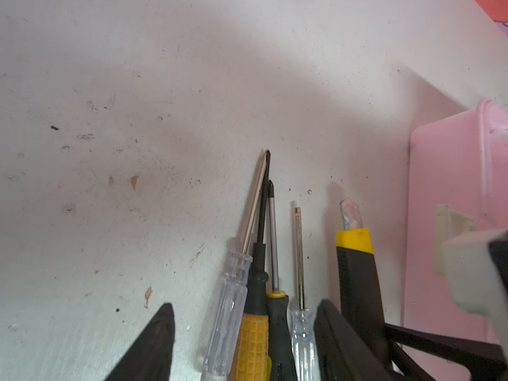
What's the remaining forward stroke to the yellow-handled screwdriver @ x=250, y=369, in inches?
1.1
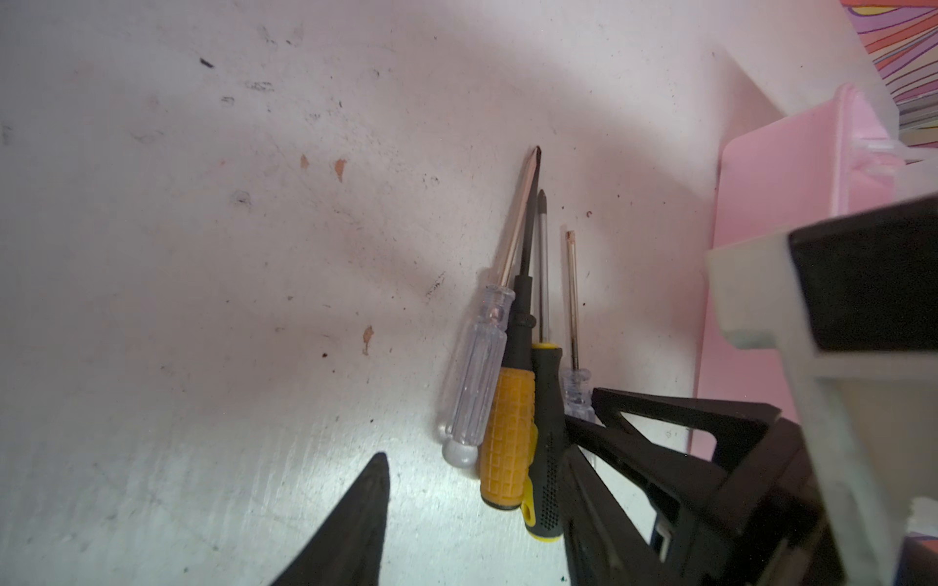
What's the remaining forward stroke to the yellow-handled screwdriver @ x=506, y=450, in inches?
1.4
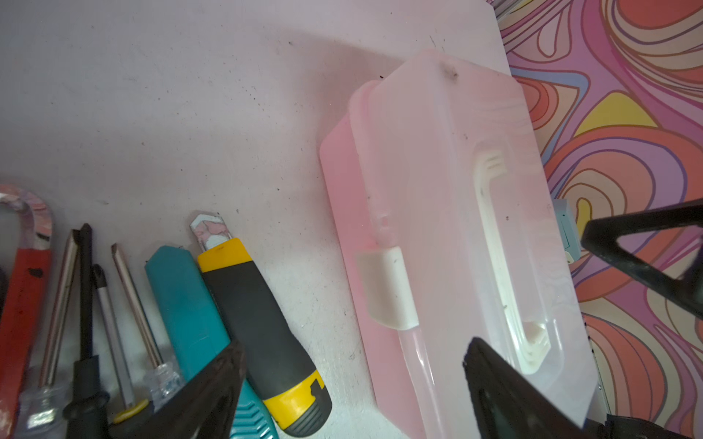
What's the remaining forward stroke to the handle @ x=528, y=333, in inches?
1.6
